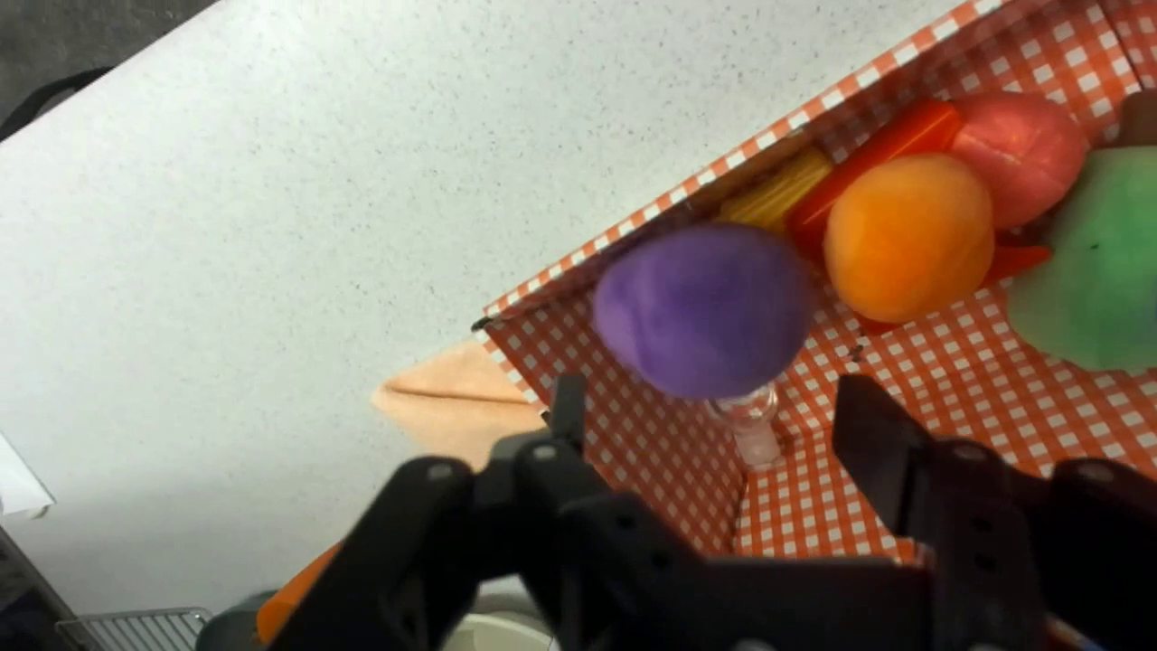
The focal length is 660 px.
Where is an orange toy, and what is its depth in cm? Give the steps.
Pixel: (907, 238)
Edges: (877, 165), (941, 306)
Span in the image = sqrt((941 - 877)^2 + (306 - 165)^2) = 155 px
Real span: about 5.1 cm
Depth = focal length * real span / span in the image = 660 * 5.1 / 155 = 21.7 cm
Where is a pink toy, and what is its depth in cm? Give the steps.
Pixel: (1026, 154)
Edges: (986, 93), (1054, 203)
Span in the image = sqrt((1054 - 986)^2 + (203 - 93)^2) = 129 px
Real span: about 4.4 cm
Depth = focal length * real span / span in the image = 660 * 4.4 / 129 = 22.5 cm
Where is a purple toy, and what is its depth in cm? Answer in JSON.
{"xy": [704, 306], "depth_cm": 22.9}
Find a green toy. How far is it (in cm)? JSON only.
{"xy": [1097, 267], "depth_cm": 22.8}
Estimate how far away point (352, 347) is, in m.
0.424
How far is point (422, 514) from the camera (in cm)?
10.3
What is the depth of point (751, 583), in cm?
8.8
